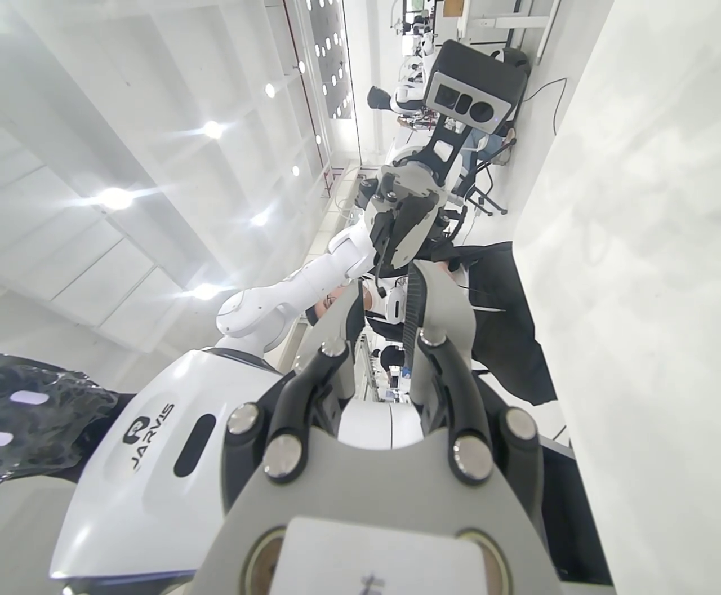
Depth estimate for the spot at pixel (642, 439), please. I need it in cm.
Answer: Depth: 21.2 cm.
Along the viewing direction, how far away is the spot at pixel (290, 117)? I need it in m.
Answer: Close to 4.607 m.
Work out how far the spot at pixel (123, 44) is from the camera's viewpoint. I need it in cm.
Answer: It's about 257.0 cm away.
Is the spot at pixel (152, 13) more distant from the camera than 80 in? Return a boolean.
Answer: True
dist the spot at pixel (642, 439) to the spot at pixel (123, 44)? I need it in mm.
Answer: Just about 4526 mm.
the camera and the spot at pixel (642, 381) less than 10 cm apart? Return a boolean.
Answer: False
